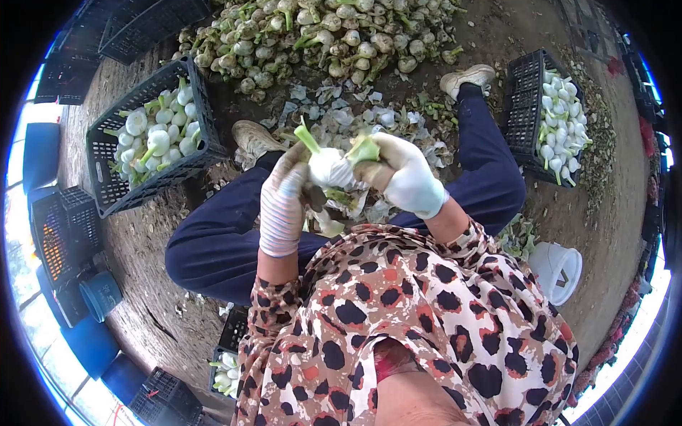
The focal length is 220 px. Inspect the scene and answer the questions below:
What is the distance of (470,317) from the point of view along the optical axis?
176mm

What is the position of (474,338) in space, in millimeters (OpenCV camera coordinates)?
(128, 119, 156)

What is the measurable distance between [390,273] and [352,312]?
0.220 feet

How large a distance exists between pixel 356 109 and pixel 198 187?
1.946 ft

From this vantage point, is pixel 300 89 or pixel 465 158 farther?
pixel 300 89

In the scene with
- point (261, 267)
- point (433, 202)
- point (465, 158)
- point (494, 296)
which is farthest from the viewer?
point (465, 158)

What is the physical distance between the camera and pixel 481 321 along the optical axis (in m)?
0.168

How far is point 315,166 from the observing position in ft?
0.921

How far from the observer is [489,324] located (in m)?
0.162

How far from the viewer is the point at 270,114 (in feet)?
2.060

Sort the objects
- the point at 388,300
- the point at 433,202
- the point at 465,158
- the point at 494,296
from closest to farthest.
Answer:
1. the point at 494,296
2. the point at 388,300
3. the point at 433,202
4. the point at 465,158

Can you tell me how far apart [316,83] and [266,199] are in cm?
52.3

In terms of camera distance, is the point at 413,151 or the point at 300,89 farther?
the point at 300,89

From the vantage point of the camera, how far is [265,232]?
29.4cm

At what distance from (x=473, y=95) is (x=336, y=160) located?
1.895 ft

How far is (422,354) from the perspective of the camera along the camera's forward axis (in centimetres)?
15.7

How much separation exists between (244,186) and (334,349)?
0.411 metres

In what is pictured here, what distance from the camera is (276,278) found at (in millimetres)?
304

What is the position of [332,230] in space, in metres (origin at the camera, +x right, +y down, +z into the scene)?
(-0.027, 0.052, 0.675)

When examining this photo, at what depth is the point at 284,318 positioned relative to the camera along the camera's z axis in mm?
310

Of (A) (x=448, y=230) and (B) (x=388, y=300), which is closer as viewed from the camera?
(B) (x=388, y=300)

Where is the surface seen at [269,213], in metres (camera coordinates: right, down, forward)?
(-0.093, 0.000, 0.279)

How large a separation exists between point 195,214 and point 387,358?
42.9 cm
